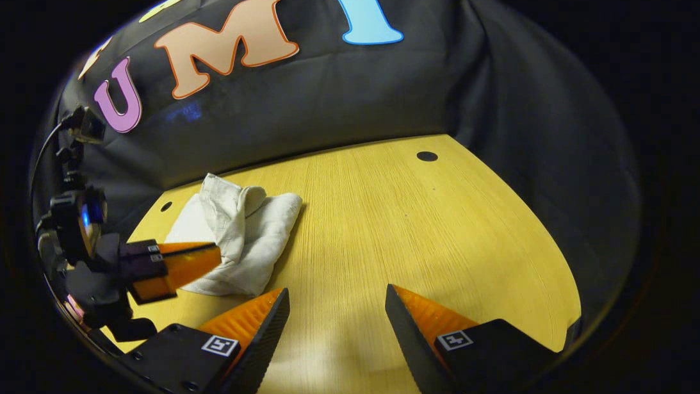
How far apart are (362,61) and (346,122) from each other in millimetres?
204

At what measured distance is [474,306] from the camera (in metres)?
0.200

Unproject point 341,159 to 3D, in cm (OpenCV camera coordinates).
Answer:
(-2.2, -11.9, 56.2)

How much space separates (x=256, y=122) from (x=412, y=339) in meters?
0.612

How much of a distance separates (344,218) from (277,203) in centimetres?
13.1

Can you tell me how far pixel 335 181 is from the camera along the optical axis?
47.7 cm

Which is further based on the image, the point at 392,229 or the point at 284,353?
the point at 392,229

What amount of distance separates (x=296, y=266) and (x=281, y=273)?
28mm

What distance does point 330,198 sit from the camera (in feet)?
1.406

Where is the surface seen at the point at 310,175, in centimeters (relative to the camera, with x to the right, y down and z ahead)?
(-10.1, -6.4, 51.8)

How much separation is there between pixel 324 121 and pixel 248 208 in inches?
13.71

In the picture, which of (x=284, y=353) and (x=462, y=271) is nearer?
(x=284, y=353)

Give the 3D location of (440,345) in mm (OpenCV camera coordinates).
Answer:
(43, 74, 62)

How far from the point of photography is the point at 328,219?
1.236ft

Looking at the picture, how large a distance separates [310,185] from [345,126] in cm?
22.7

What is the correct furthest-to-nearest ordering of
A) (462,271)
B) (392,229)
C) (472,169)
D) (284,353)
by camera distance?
(472,169)
(392,229)
(462,271)
(284,353)

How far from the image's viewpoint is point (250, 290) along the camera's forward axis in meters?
0.240

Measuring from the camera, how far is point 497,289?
209 millimetres

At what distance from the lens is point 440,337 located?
0.068 m

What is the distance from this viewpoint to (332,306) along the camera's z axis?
23.7 centimetres

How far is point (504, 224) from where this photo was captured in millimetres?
301

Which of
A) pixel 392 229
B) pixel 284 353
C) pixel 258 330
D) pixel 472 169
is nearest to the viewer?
pixel 258 330

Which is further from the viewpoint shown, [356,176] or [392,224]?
[356,176]
